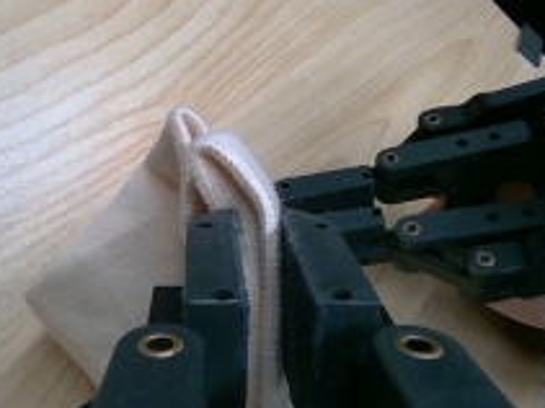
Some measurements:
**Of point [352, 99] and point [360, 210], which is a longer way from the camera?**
Point [352, 99], by depth.

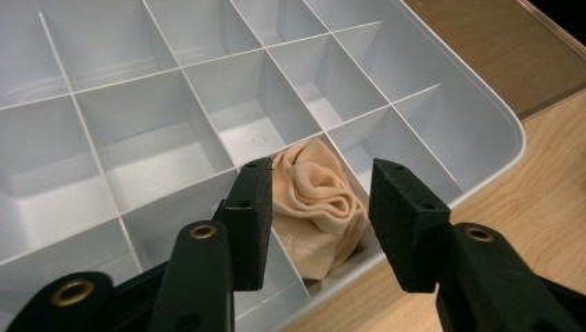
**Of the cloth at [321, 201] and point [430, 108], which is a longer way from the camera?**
Point [430, 108], by depth.

